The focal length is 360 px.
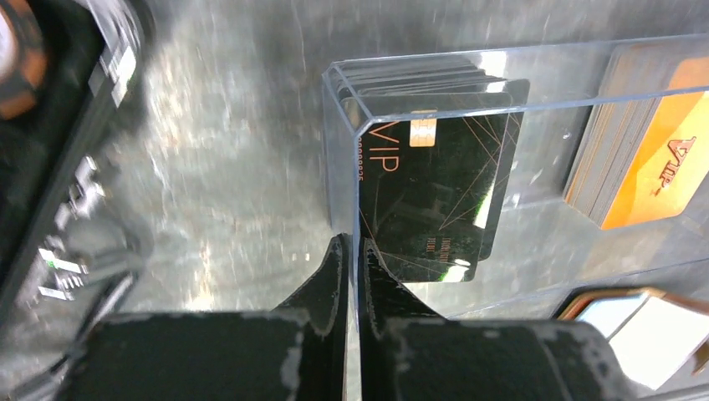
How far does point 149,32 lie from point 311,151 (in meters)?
0.073

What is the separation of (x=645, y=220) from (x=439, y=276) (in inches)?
4.70

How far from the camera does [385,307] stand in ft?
0.266

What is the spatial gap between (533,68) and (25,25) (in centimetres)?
18.2

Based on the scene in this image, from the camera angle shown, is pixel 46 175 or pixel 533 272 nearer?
pixel 46 175

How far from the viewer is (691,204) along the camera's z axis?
259 millimetres

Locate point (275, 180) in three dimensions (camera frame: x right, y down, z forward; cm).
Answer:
(-3.9, -1.0, 16.6)

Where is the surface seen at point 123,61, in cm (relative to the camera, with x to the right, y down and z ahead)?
(-6.2, -3.7, 9.4)

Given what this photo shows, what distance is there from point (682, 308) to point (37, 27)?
0.507 m

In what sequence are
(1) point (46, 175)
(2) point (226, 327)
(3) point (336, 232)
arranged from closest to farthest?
(2) point (226, 327) < (1) point (46, 175) < (3) point (336, 232)

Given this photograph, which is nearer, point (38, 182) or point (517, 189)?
point (38, 182)

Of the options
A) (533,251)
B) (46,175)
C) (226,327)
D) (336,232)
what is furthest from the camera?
(533,251)

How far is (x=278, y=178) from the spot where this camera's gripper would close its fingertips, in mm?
49

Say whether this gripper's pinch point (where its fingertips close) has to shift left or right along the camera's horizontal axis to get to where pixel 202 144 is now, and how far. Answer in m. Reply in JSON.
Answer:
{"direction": "left", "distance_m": 0.063}

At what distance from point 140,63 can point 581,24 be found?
7.12 inches

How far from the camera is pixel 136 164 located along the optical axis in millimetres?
147

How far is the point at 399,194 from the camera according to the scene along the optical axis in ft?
0.455

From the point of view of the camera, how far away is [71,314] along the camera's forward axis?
6.91 inches

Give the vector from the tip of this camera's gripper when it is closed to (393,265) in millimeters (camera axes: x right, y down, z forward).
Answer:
(16, 9, 6)

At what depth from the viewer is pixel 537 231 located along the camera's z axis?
23.4cm

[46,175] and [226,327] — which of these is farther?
[46,175]

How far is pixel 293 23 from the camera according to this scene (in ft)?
0.431

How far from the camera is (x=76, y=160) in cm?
10.2

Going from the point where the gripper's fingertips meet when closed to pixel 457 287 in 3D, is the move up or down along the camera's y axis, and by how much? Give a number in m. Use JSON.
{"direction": "down", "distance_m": 0.040}

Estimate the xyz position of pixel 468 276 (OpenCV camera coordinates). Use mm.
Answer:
(49, 34, 165)

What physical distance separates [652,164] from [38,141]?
0.779ft

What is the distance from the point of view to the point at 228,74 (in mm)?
136
